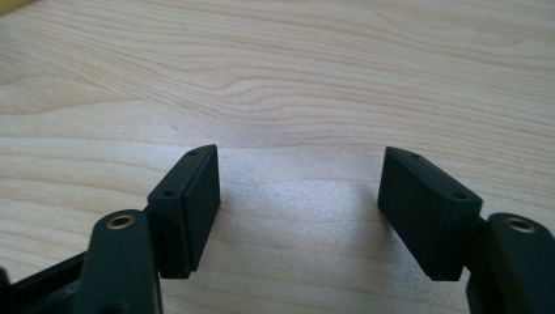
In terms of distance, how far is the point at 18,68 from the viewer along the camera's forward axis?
14.0 cm

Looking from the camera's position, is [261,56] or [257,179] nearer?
[257,179]

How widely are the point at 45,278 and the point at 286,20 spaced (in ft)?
0.502

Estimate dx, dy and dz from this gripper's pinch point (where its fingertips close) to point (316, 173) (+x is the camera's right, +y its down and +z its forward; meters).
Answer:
(0.007, 0.000, 0.004)

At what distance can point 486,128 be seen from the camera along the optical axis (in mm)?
128

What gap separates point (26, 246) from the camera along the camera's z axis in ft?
0.329

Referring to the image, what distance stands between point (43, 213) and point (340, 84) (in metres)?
0.135

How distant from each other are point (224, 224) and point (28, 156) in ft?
0.288

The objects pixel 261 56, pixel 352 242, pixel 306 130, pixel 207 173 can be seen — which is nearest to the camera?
pixel 207 173

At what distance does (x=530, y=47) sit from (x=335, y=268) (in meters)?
0.163

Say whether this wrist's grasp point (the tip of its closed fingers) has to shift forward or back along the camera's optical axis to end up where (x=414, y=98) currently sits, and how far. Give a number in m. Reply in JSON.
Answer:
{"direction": "forward", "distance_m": 0.023}

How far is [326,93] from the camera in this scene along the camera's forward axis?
0.136 meters

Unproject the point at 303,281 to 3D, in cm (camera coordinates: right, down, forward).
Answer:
(0.9, 4.3, 9.7)

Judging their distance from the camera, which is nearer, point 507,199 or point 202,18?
point 507,199

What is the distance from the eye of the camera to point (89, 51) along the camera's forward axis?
0.480ft

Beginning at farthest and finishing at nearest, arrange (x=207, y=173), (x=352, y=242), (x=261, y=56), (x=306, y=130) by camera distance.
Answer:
(x=261, y=56), (x=306, y=130), (x=352, y=242), (x=207, y=173)

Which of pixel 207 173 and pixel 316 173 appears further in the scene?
pixel 316 173

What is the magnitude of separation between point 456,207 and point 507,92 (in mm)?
112

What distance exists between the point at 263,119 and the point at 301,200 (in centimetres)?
4.1

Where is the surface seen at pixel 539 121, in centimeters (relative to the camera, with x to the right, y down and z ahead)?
(12.2, -1.7, 13.1)

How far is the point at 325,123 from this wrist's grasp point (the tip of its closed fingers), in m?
0.029

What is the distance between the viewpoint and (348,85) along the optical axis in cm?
13.8

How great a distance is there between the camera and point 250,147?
0.397 ft

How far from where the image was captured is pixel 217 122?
12.6 cm

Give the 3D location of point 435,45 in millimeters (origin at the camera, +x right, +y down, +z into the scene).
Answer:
(86, -61, 153)

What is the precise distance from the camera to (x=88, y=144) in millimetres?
120

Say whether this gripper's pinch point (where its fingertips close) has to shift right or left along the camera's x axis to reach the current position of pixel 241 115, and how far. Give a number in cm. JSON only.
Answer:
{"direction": "left", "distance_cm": 2.5}
